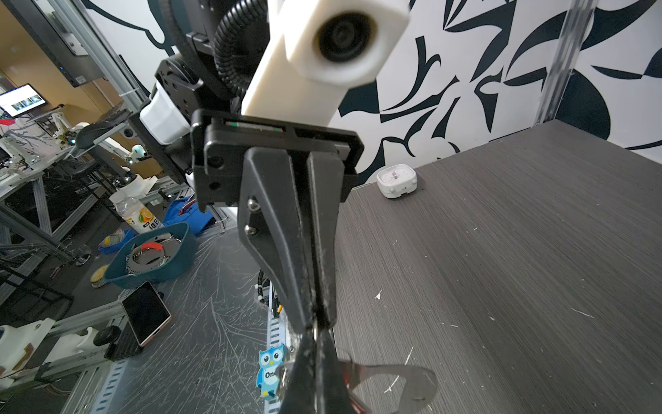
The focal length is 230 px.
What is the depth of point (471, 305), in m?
0.389
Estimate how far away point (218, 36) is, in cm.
13.6
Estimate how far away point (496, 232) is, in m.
0.464
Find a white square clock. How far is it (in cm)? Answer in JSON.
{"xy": [397, 180], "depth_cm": 59.9}
